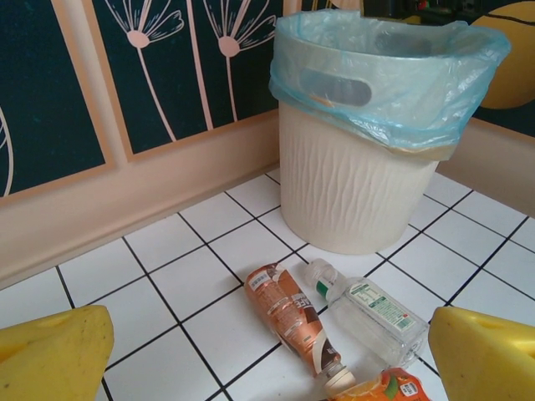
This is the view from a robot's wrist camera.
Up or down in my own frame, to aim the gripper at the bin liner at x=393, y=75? In the tool frame, the vertical direction toward the bin liner at x=393, y=75 is up.
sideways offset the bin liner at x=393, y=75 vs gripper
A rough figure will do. The left-right offset of the bin liner at x=393, y=75 with respect to the end effector is 0.12 meters right.
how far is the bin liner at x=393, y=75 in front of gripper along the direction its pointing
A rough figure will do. The fingertips would come level with the bin liner at x=393, y=75 after a forward move of 0.28 meters.
